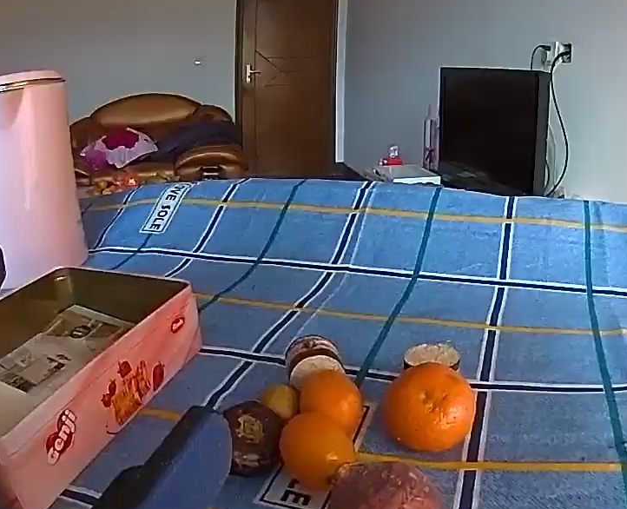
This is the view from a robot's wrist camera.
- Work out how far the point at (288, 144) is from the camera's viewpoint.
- 4629 mm.
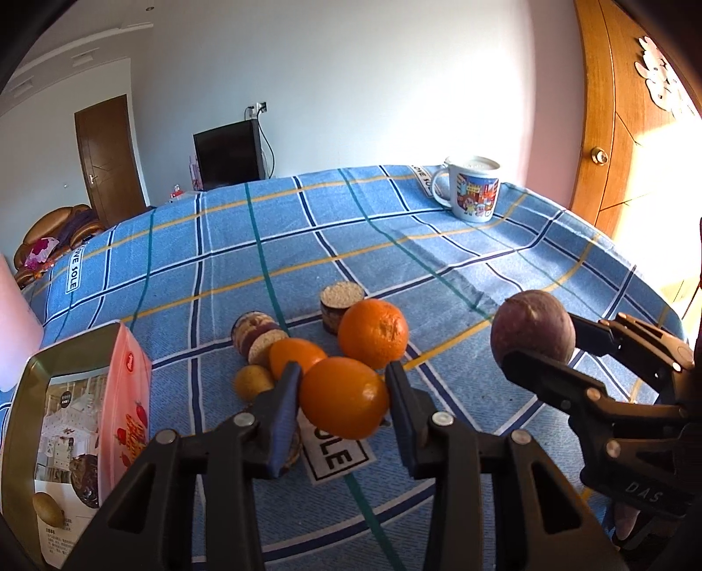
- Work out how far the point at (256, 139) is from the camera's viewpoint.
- 1281 mm.
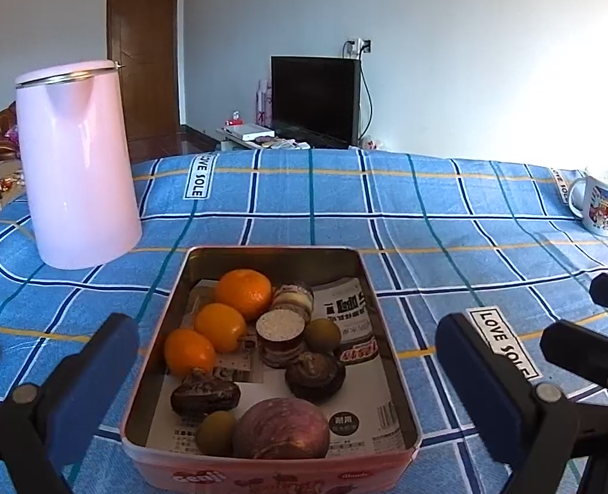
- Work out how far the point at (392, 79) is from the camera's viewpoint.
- 1599 mm.
